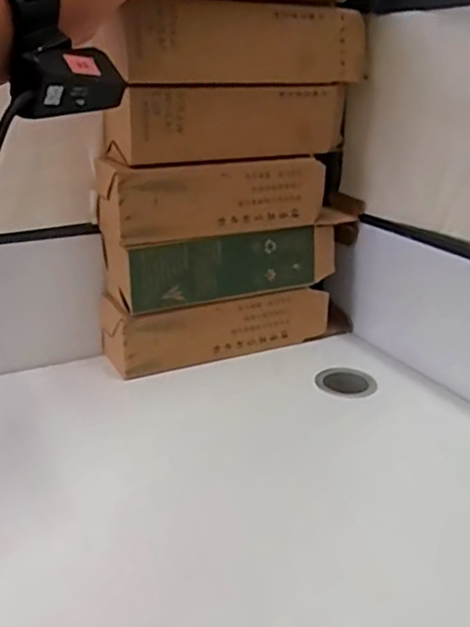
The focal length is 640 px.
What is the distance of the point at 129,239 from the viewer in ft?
1.862

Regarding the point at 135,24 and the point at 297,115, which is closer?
the point at 135,24

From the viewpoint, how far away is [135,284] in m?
0.583

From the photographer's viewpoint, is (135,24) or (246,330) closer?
(135,24)

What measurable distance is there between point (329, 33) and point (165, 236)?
239mm

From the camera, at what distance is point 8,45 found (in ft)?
1.136

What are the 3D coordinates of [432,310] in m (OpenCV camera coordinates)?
(0.223, -0.003, 0.727)

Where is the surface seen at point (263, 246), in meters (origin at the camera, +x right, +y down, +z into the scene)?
(0.029, -0.067, 0.635)

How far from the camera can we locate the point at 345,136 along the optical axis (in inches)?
27.36

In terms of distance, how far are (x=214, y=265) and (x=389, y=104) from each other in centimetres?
23.6

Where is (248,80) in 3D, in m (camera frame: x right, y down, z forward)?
(0.012, -0.206, 0.567)

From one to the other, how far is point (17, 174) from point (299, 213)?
0.887 ft

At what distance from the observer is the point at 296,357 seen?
66.3 cm

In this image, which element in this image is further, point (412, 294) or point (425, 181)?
point (412, 294)

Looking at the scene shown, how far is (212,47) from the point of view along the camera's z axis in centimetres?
53.5

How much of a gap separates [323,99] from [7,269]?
0.341 metres

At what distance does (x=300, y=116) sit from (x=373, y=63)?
3.90 inches

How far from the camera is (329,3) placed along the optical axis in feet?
1.905

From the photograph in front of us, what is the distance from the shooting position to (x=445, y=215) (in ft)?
1.966

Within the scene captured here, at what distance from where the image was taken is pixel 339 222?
67.7cm

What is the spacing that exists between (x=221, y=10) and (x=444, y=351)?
0.438 meters

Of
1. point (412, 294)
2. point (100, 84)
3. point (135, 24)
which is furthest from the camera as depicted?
point (412, 294)

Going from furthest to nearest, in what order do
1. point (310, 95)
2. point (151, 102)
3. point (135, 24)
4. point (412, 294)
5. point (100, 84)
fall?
1. point (412, 294)
2. point (310, 95)
3. point (151, 102)
4. point (135, 24)
5. point (100, 84)
